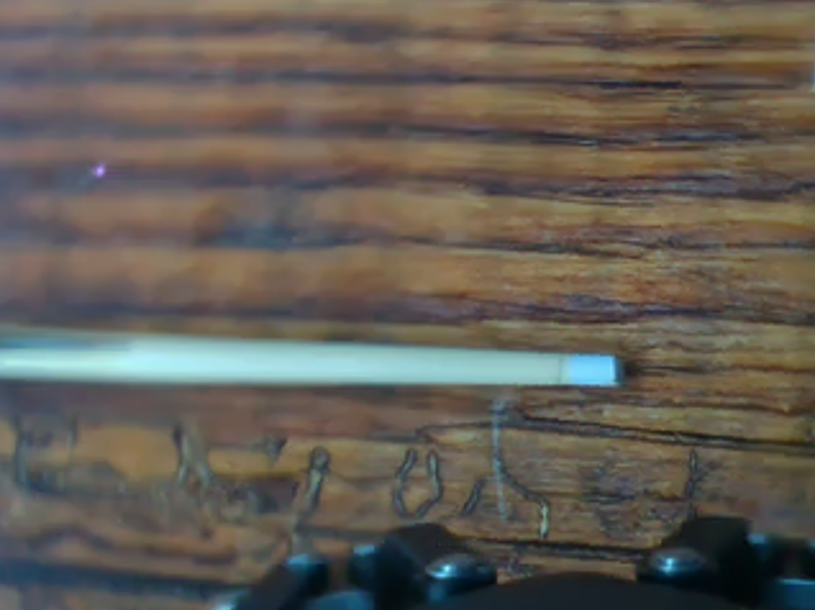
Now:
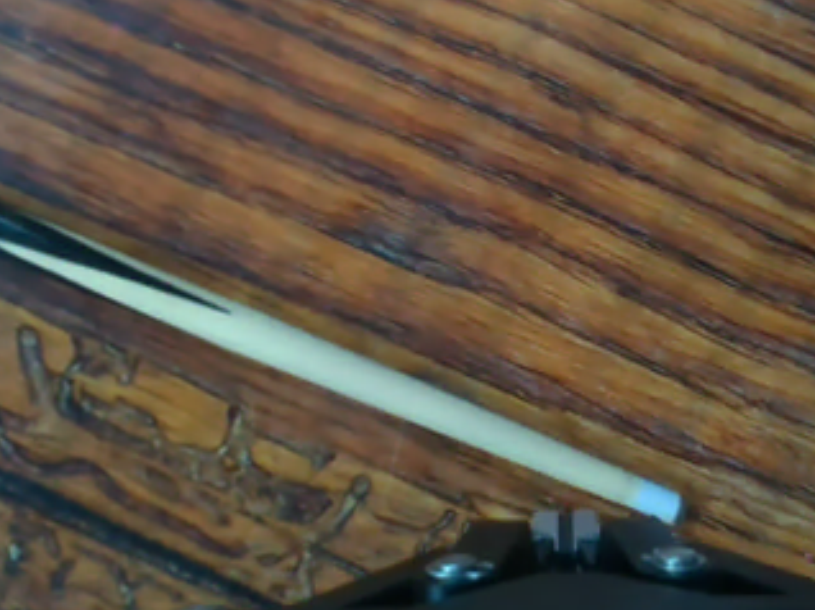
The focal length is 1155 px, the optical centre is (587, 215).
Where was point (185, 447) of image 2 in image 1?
[148, 481]
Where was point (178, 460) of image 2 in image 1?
[145, 495]
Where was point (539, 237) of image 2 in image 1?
[392, 171]
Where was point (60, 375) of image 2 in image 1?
[12, 458]
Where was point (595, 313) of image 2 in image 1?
[473, 221]
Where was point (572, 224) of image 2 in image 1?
[418, 147]
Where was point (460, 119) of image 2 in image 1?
[274, 94]
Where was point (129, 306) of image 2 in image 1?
[40, 378]
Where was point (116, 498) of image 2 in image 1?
[104, 549]
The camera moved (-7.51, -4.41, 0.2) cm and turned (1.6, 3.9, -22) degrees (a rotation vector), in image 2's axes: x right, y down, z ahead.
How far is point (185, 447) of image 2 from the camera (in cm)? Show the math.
Same point in image 1: (148, 481)
Lens distortion: small
With the camera's turn undone = (148, 481) rotated by (-1.6, -3.9, 22) degrees = (-22, 317)
Disparity in x = -22 - 185 = -207 px
Pixels from centre = -22 - 587 = -609 px
Depth = (focal length * move right - pixels from centre * move ahead) / disparity = (1155 * (-7.51) - (-609) * 0.2) / (-207) = (-8674.05 - (-121.8)) / (-207) = -8552.25 / (-207) = 41.3 cm
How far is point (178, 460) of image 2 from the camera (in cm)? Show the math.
Same point in image 1: (145, 495)
Lens distortion: small
With the camera's turn undone = (145, 495) rotated by (-1.6, -3.9, 22) degrees = (-31, 329)
Disparity in x = -31 - 178 = -209 px
Pixels from centre = -31 - 587 = -618 px
Depth = (focal length * move right - pixels from centre * move ahead) / disparity = (1155 * (-7.51) - (-618) * 0.2) / (-209) = (-8674.05 - (-123.6)) / (-209) = -8550.45 / (-209) = 40.9 cm
